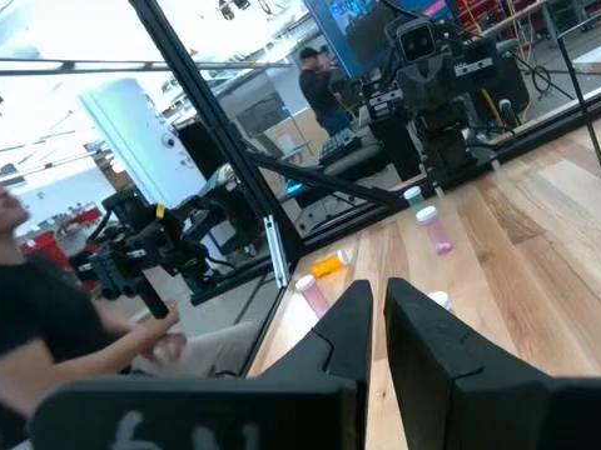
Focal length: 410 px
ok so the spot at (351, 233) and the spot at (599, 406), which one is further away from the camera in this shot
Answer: Of the spot at (351, 233) and the spot at (599, 406), the camera is farther from the spot at (351, 233).
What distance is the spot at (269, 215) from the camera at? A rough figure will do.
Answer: The photo places the spot at (269, 215) at a depth of 813 millimetres.
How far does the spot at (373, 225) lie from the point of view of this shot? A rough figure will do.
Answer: The camera's distance to the spot at (373, 225) comes out to 718 millimetres.
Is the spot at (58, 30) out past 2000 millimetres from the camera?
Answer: yep
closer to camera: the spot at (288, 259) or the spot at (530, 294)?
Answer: The spot at (288, 259) and the spot at (530, 294) differ in depth, and the closer of them is the spot at (530, 294).
